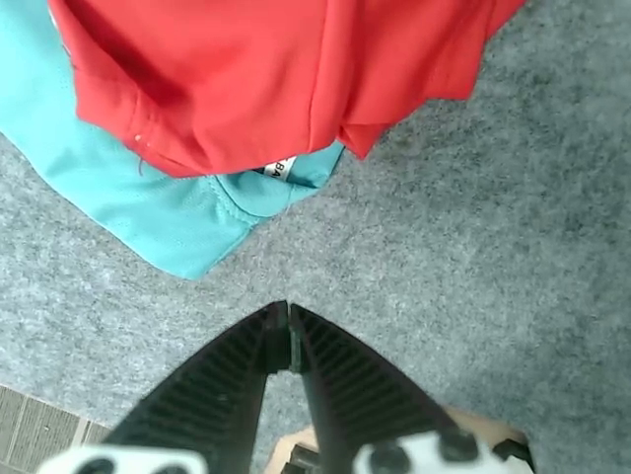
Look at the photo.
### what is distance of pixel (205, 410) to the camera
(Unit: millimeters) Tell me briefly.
Looking through the camera, pixel (205, 410) is about 88 mm away.

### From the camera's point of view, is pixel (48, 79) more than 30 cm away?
No

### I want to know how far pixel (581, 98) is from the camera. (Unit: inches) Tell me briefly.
Pixel (581, 98) lies at roughly 7.1 in from the camera.

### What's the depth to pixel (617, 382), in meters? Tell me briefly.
Pixel (617, 382) lies at roughly 0.216 m from the camera.

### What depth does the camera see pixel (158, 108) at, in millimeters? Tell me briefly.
Pixel (158, 108) is at a depth of 121 mm.

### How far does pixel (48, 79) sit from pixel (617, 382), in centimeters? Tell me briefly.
The estimated distance from pixel (48, 79) to pixel (617, 382) is 27.5 cm.

